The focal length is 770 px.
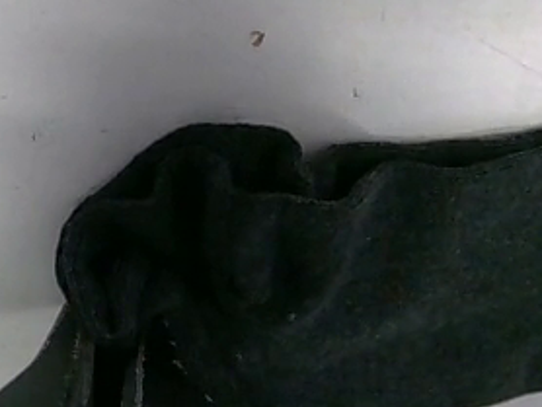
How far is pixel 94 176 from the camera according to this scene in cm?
13.6

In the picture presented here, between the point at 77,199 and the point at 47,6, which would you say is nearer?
the point at 47,6

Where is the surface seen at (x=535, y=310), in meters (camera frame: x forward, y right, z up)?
(0.206, 0.066, -0.028)

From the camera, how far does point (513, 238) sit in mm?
185

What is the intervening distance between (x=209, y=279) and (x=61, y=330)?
0.040 metres

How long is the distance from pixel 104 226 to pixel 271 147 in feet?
0.114

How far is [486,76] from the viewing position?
15.6cm

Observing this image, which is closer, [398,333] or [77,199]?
[77,199]

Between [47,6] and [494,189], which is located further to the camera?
[494,189]

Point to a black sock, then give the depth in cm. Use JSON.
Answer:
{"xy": [468, 265], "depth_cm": 18.4}

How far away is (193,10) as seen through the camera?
0.408 ft

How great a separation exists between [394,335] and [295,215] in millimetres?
55

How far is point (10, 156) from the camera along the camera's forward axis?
12.7cm

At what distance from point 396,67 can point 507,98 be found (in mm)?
28

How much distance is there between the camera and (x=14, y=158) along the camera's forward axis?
12.8 centimetres

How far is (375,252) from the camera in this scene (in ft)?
0.556

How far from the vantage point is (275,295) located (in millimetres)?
164

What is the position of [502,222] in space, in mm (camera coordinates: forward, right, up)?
(180, 51, -5)
